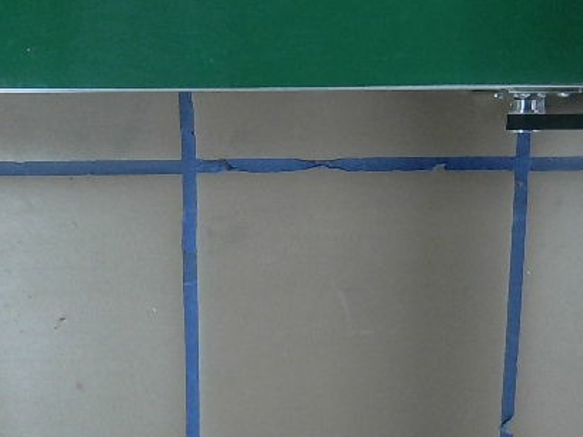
Tell me the distance from the viewpoint to point (277, 193). about 47.9 cm
does point (550, 97) exceed 99 cm in distance from the camera no
Depth-wise, which is further back, point (276, 22) or point (47, 222)? point (47, 222)
Could you estimate how far point (5, 104) is from the camera? about 45.5 cm
Please compare point (577, 149) and point (570, 57) and say which is nearer to the camera. point (570, 57)
Length of the straight line joining point (577, 149) and point (5, 104)? about 41.2 cm
how far away is point (570, 57) from point (277, 193) about 20.7 cm
